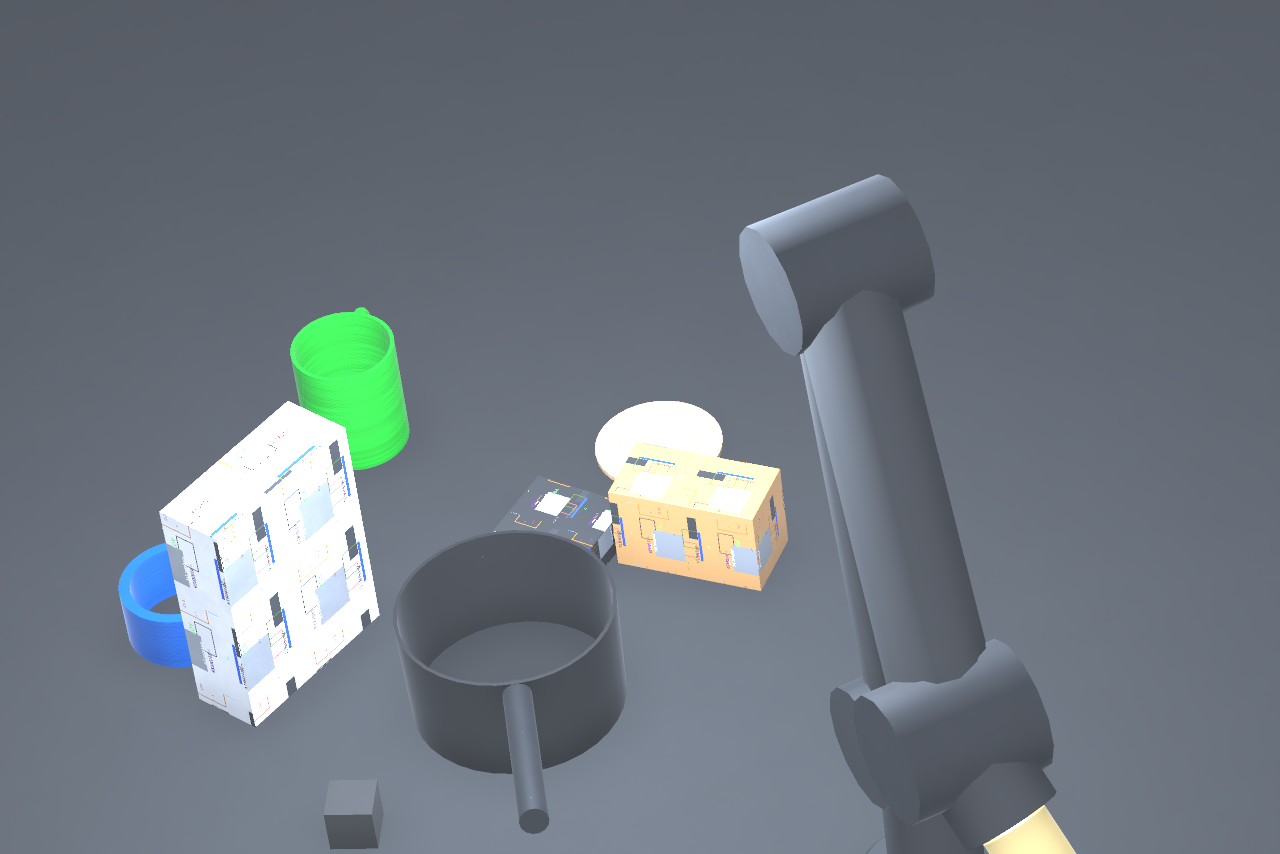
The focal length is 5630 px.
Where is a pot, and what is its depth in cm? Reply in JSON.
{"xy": [512, 656], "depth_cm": 432.5}
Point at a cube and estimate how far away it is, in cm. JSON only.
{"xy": [353, 814], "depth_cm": 416.9}
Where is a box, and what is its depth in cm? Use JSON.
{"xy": [698, 516], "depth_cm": 432.8}
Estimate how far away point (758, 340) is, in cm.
458.1
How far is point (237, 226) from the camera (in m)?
4.76
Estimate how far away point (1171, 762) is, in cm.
417.3
